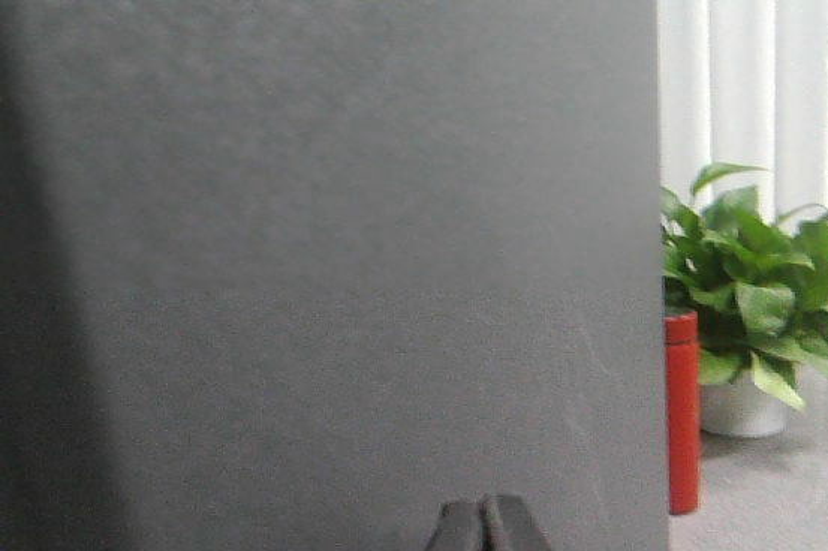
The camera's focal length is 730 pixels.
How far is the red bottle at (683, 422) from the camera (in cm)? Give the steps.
Actual size ≈ 23.5 cm
Opposite edges: (680, 313), (686, 512)
Size in the image = √((686 − 680)² + (512 − 313)²) = 199 px
Distance = focal length × actual size / size in the image = 730 × 23.5 / 199 = 86.2 cm
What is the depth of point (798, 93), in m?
1.323
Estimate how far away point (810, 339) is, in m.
0.982
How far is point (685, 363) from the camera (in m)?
0.819
